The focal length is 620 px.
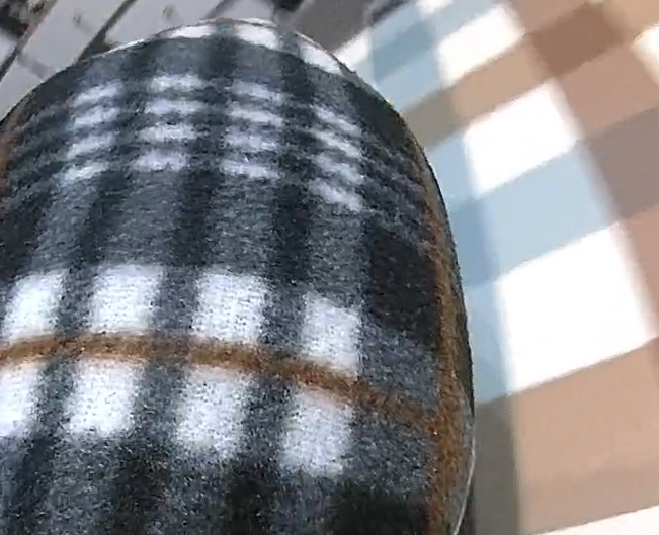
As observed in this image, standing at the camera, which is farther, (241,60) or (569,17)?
(569,17)

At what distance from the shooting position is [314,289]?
0.308 feet

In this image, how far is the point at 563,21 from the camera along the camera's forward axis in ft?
1.111

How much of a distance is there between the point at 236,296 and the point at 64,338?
2.5 centimetres

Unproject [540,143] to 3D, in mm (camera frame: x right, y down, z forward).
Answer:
(106, -65, 299)

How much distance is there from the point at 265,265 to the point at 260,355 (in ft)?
0.048

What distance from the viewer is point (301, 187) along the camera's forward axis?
10.4 cm

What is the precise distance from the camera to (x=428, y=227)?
119mm

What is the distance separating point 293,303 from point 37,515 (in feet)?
0.151

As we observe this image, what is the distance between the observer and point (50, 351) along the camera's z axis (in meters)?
0.080

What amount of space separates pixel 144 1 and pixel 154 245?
1.491 meters

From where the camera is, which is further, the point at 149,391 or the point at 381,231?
the point at 381,231

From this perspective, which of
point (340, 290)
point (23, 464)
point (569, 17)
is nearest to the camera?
point (23, 464)

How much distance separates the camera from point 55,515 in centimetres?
6.8

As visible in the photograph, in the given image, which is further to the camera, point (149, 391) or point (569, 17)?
point (569, 17)

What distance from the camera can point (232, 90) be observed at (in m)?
0.112

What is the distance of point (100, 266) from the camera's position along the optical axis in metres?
0.088

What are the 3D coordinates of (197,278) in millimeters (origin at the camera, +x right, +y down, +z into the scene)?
(-19, 1, 88)

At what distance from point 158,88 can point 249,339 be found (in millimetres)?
54

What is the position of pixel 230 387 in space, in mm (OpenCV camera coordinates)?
(-13, 16, 81)

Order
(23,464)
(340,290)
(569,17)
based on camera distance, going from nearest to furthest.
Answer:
(23,464)
(340,290)
(569,17)

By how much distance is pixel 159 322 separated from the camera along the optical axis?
3.29 inches
